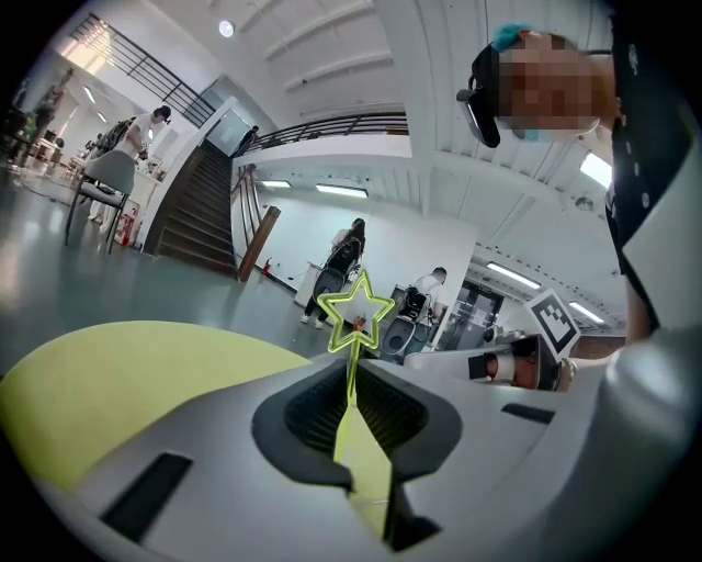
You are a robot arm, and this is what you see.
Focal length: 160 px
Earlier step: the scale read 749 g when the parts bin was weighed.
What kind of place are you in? A large indoor workspace with stairs
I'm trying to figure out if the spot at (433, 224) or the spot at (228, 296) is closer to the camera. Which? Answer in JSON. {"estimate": "spot at (228, 296)"}
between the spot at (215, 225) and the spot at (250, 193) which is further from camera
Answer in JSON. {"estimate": "spot at (250, 193)"}
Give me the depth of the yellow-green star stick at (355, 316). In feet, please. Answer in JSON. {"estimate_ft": 9.2}
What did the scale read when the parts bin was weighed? The scale read 749 g.
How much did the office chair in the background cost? I can't tell what the chair cost from a photo.
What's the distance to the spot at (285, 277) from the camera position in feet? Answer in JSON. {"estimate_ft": 11.5}
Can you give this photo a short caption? Gripper holding a star-topped stick indoors
